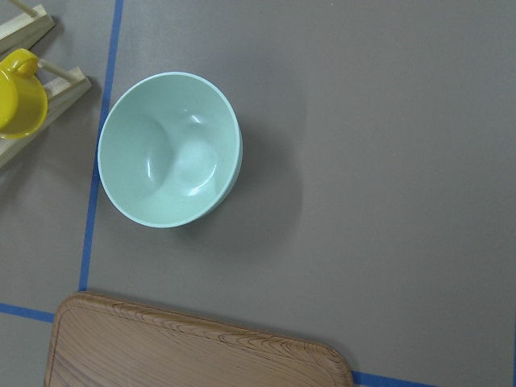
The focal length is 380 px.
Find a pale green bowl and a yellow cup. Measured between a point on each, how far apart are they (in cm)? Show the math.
Pale green bowl: pixel (171, 140), depth ~ 37.5 cm
Yellow cup: pixel (24, 101), depth ~ 34.7 cm
Offset across the image ~ 13.4 cm
Depth offset = 37.5 - 34.7 = 2.8 cm
Straight-line distance = sqrt(offset across the image**2 + depth offset**2) = sqrt(13.4**2 + 2.8**2) = 13.7 cm
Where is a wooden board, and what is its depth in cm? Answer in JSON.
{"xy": [110, 342], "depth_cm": 36.1}
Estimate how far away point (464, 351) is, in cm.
29.0
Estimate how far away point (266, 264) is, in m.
0.341
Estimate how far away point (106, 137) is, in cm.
33.9
